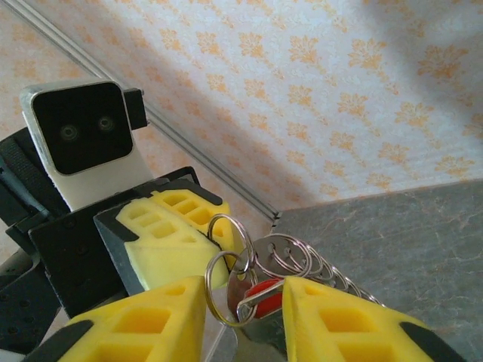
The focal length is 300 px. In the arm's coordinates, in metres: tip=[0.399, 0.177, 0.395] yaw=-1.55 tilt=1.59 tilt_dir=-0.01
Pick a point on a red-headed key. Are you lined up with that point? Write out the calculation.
Red-headed key: pixel (264, 302)
Where the gripper would land if it went straight down: (264, 303)
Gap right in the image ≈ -0.002 m
Gap up in the image ≈ 0.003 m
Image right, in the arm's axes = (cos(yaw), sin(yaw)) = (cos(-1.55), sin(-1.55)) = (0.021, -1.000)
Image up, in the arm's axes = (-sin(yaw), cos(yaw)) = (1.000, 0.021)
Move = gap right * image right + gap up * image up = -0.002 * (0.021, -1.000) + 0.003 * (1.000, 0.021) = (0.003, 0.002) m
New position = tip + move = (0.399, 0.177) + (0.003, 0.002) = (0.402, 0.179) m
Length of the move = sqrt(0.003^2 + 0.002^2) = 0.004 m
Lined up (within 0.02 m)? 0.004 < 0.02, so yes
